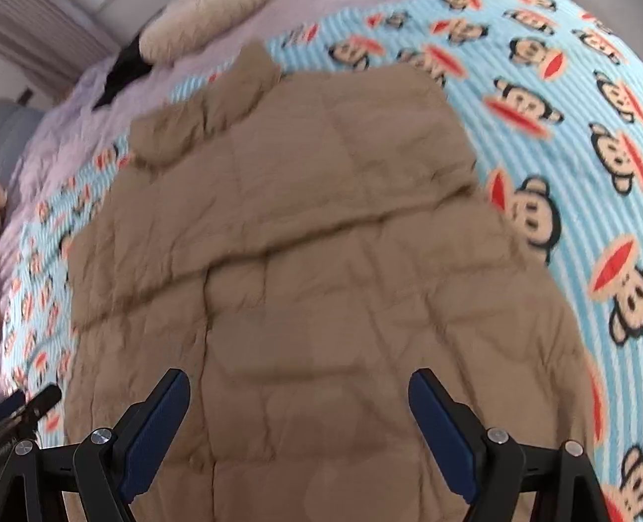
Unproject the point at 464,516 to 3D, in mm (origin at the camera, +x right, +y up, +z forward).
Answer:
(91, -149, 120)

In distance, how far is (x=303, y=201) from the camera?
230mm

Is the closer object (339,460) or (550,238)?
(339,460)

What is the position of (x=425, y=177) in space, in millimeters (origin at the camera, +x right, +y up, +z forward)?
(76, 62, 209)

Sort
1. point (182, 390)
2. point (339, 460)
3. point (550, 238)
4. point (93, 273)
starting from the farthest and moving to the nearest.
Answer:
point (93, 273) > point (550, 238) > point (339, 460) > point (182, 390)

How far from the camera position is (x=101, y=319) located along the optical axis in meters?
0.307

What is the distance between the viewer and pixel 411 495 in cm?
13.7

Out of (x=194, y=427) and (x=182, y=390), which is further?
(x=194, y=427)

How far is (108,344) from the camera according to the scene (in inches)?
11.06

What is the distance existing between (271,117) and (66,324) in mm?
462

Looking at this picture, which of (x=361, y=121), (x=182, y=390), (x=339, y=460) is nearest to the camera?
(x=182, y=390)

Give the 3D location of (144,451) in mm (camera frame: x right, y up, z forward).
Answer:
(-48, -51, 61)

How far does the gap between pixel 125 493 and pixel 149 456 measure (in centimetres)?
1.8

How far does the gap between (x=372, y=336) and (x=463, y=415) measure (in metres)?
0.115

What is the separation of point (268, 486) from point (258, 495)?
0.012 metres

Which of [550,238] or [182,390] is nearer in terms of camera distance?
[182,390]

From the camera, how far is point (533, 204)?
207 mm

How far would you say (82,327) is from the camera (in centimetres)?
32.2

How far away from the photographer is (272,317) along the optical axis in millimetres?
220

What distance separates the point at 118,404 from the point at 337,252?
26.2cm

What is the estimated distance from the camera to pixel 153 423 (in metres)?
0.071

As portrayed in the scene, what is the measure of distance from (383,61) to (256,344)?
13.95 inches

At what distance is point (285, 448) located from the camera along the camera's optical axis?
17.2 centimetres
